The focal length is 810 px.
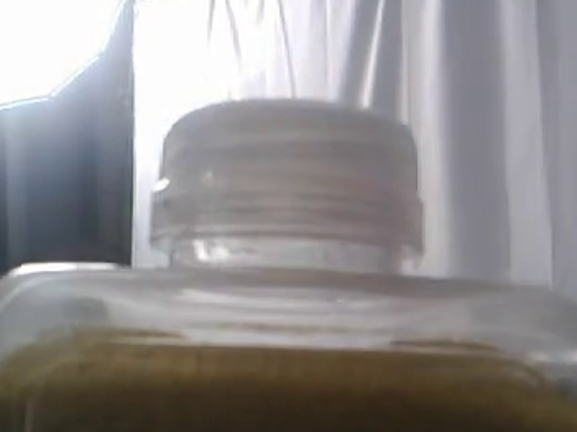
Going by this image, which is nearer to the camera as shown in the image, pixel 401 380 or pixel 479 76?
pixel 401 380

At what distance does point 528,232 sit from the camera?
86.7cm

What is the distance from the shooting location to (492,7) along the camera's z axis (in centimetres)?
91.1

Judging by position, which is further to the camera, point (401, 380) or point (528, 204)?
point (528, 204)

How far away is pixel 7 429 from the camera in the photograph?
0.084 metres

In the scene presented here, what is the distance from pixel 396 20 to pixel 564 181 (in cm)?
33.9

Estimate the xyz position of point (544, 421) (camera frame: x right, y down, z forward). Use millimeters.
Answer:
(27, 22, 87)

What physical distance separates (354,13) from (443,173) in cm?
27.4

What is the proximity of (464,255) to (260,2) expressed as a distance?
58.2cm

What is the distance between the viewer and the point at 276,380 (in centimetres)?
8.4

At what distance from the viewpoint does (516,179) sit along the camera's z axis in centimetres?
87.9

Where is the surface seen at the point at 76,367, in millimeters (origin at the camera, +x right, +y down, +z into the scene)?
(-22, 16, 85)

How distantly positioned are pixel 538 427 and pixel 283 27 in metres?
1.200

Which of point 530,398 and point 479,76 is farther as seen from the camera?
point 479,76

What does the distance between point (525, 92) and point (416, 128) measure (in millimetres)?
166

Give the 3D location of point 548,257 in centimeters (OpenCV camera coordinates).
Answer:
(27.0, 4.3, 84.6)

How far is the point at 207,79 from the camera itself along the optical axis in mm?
1407

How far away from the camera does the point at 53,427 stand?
83mm

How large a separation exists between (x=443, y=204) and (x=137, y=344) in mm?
903

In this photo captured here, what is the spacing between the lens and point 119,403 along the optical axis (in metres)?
0.083

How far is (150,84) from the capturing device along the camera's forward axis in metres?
1.571
